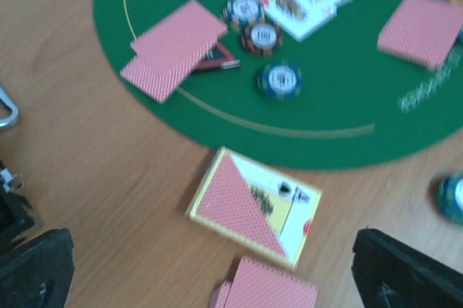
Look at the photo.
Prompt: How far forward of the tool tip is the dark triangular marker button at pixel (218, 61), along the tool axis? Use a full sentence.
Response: Projected onto the approach axis, the distance from the fingertips to the dark triangular marker button at pixel (218, 61) comes to 240 mm.

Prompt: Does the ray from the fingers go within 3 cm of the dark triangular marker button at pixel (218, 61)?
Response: Yep.

